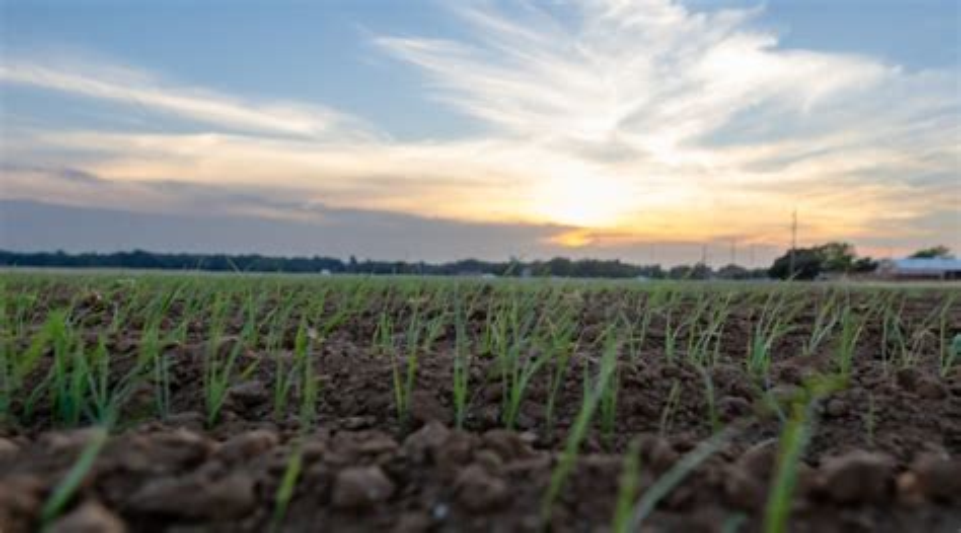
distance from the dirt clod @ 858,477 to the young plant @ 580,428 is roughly 138 mm
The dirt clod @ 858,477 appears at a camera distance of 431 mm.
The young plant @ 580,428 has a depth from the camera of 446 mm.
